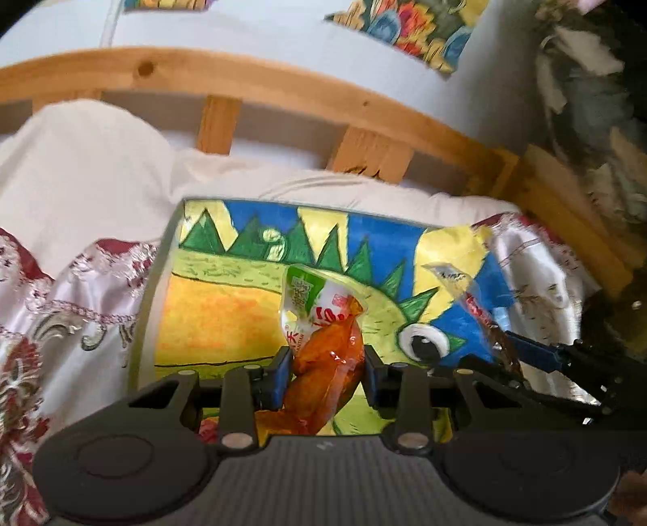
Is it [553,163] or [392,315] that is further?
[553,163]

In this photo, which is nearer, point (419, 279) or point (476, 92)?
point (419, 279)

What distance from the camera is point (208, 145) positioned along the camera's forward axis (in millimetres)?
331

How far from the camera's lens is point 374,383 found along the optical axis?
0.108 meters

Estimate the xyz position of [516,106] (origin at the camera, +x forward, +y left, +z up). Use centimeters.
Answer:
(44.6, -39.2, 36.0)

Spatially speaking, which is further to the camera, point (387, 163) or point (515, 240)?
point (387, 163)

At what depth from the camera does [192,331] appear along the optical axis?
21.8 centimetres

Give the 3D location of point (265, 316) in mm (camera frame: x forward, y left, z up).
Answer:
(247, 51, -29)

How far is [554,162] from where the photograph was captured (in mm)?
421

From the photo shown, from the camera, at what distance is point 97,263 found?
0.192 meters

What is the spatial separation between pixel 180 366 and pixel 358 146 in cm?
35.5

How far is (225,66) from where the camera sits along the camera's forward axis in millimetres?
271

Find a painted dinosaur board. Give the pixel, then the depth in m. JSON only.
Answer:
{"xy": [226, 311], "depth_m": 0.239}

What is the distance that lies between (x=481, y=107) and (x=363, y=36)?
0.267 meters

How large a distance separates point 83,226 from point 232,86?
0.229m

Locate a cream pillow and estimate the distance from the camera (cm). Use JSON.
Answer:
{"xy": [80, 169], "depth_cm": 21.0}

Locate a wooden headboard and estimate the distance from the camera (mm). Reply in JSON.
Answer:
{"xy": [263, 85], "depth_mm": 301}

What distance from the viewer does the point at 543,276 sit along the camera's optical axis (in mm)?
296

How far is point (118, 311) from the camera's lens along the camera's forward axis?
0.655 ft

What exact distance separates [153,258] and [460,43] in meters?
0.552

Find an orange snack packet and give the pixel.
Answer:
[327, 348]
